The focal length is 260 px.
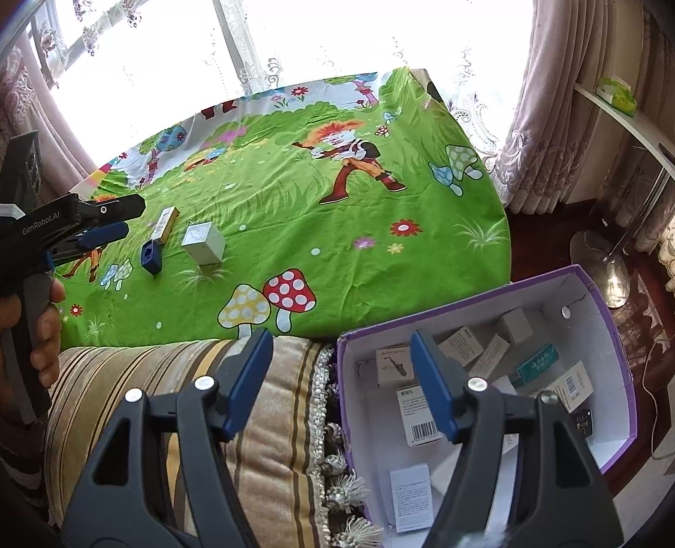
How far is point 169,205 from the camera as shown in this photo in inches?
16.88

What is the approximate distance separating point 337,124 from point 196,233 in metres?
0.360

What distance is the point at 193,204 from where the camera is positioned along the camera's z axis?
0.408 metres

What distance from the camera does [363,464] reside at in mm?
193

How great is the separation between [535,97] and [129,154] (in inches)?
49.60

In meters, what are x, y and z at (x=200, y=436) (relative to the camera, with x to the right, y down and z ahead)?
(-0.036, 0.043, 0.052)

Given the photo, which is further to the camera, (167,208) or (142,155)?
(142,155)

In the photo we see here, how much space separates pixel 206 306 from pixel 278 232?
13.0 cm

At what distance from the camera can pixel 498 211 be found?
0.271m

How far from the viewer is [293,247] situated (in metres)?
0.307

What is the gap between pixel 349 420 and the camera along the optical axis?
0.198m

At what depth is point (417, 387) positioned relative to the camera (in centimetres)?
25.7

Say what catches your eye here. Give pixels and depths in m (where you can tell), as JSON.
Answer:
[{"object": "purple box", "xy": [467, 307], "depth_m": 0.239}, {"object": "striped cushion", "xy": [166, 381], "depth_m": 0.168}, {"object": "white shelf", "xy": [629, 120]}, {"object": "cube", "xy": [204, 244], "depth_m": 0.283}]

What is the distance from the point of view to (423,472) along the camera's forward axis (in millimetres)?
209

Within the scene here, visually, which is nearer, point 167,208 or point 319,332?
point 319,332

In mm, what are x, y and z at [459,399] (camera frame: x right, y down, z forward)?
(37, 39, 68)

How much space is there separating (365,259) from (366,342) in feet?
0.286
